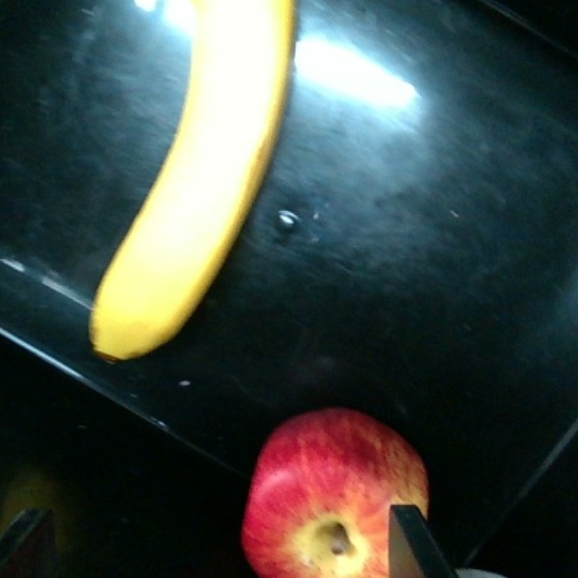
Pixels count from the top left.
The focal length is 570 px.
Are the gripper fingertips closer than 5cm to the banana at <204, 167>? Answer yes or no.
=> No
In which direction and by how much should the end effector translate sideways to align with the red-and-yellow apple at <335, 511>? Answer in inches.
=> 1.4in right
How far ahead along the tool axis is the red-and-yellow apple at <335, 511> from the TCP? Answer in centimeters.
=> 2.9cm
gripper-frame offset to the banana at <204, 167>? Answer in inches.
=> 0.4in left, then 4.2in up, then 1.7in forward
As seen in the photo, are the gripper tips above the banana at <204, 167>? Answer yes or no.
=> No
